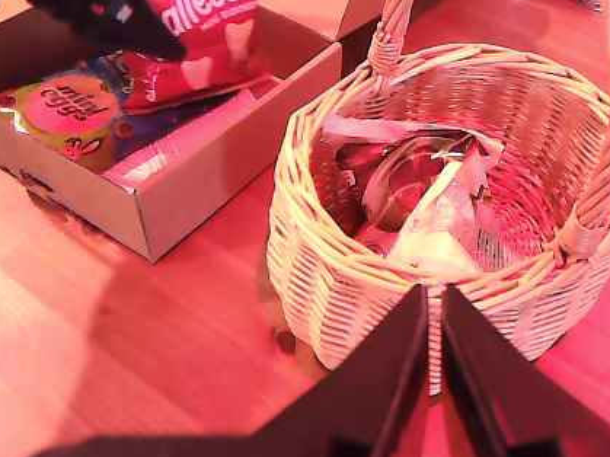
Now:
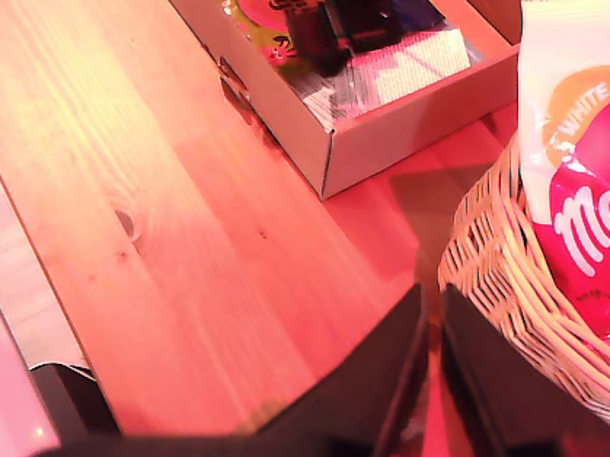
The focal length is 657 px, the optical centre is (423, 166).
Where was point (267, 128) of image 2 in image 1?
[83, 219]
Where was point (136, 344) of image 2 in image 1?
[2, 443]
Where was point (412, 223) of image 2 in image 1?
[246, 255]
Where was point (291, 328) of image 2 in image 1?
[153, 379]
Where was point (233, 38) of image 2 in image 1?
[27, 148]
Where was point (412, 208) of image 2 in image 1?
[242, 244]
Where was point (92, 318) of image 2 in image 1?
out of view
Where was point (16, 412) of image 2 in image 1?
out of view
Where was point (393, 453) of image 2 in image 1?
on the gripper
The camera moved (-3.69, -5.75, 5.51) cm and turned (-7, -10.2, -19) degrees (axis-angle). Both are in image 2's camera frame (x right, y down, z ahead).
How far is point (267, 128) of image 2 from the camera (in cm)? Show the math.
Same point in image 1: (83, 219)
Lens distortion: small
With the camera's turn undone = (83, 219) rotated by (7, 10.2, 19) degrees = (230, 51)
Disparity in y = 51 - 128 = -77 px
Pixels from centre = 51 - 166 = -115 px
Depth = (focal length * move down - pixels from centre * move ahead) / disparity = (657 * (-5.75) - (-115) * 5.51) / (-77) = (-3777.75 - (-633.65)) / (-77) = -3144.1 / (-77) = 40.8 cm
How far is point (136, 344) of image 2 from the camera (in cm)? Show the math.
Same point in image 1: (2, 443)
Lens distortion: small
With the camera's turn undone = (2, 443) rotated by (7, 10.2, 19) degrees = (114, 219)
Disparity in y = 219 - 344 = -125 px
Pixels from centre = 219 - 166 = 53 px
Depth = (focal length * move down - pixels from centre * move ahead) / disparity = (657 * (-5.75) - 53 * 5.51) / (-125) = (-3777.75 - 292.03) / (-125) = -4069.78 / (-125) = 32.6 cm
